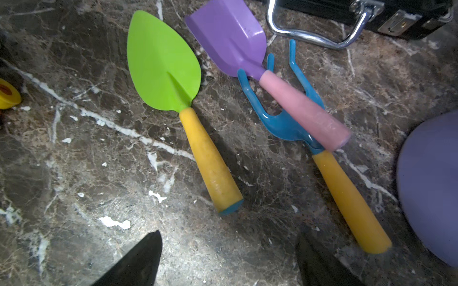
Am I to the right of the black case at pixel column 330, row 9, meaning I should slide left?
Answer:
No.
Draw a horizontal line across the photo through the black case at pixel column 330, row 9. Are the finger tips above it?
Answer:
No.
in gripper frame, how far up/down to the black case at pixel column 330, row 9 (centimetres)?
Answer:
For the arm to point straight at the black case at pixel column 330, row 9, its up/down shift in the gripper frame is 14.0 cm up.
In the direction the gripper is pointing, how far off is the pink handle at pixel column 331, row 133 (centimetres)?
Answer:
Measured along the approach axis, the fingertips are short of the pink handle at pixel column 331, row 133 by 7.4 cm.
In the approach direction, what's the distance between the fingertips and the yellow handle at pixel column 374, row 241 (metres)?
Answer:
The gripper's remaining advance to be level with the yellow handle at pixel column 374, row 241 is 0.035 m.
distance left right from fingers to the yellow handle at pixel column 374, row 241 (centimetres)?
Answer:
In the left-right direction, the yellow handle at pixel column 374, row 241 is displaced from the claw by 13.6 cm right.
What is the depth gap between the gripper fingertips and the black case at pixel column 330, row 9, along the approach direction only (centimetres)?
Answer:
Along the tool axis, the black case at pixel column 330, row 9 sits beyond the tool tip by 17.7 cm.
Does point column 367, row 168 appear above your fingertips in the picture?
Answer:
Yes.
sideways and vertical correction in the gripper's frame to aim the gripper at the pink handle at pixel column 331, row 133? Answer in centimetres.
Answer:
The alignment correction needed for the pink handle at pixel column 331, row 133 in gripper coordinates is 9.4 cm right and 3.3 cm up.
